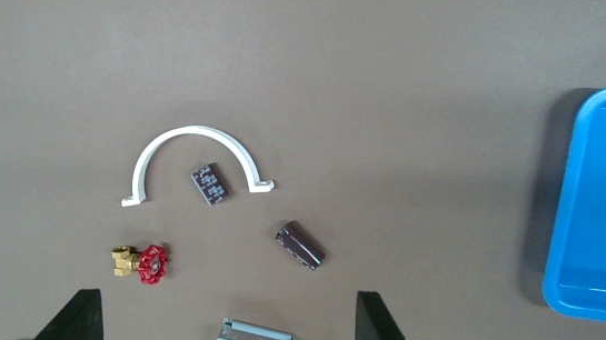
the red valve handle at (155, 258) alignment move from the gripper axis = left 12 centimetres; down 11 centimetres
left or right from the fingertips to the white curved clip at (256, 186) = right
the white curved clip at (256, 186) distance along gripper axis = 37 centimetres
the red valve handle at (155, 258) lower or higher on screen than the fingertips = higher
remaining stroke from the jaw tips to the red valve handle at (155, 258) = 39 centimetres
